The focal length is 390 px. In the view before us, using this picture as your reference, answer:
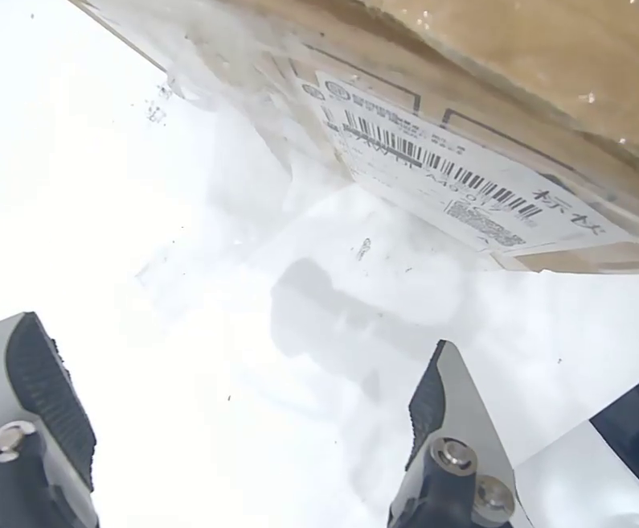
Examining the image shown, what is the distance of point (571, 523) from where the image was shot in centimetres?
47.6

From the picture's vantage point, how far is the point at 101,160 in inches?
10.54

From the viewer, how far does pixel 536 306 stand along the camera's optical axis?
22.3 centimetres

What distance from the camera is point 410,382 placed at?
0.233 metres

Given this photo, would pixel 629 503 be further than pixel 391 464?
Yes

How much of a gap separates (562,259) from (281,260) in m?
0.150

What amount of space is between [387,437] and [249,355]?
101mm

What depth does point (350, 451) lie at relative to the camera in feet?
0.784

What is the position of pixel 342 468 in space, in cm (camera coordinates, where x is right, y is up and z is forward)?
(1.7, -13.2, 24.0)

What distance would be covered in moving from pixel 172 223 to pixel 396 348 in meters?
0.168

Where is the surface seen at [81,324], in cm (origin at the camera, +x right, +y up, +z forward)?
(-18.8, -4.5, 27.3)

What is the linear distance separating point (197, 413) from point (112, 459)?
97 millimetres

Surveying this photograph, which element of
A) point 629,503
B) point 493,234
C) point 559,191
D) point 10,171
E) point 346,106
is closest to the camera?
point 559,191

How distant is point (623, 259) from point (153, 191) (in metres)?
0.250

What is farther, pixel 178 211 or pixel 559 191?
pixel 178 211

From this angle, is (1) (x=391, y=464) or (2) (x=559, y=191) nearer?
(2) (x=559, y=191)

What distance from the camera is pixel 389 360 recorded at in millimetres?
235

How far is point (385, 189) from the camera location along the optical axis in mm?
200

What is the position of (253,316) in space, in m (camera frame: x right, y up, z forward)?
(-0.043, -0.034, 0.250)

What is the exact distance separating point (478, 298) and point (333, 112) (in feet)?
0.490

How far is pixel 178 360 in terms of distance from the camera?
259 mm

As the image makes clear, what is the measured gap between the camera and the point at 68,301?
275 mm

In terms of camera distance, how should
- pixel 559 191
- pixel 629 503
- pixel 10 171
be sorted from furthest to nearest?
1. pixel 629 503
2. pixel 10 171
3. pixel 559 191
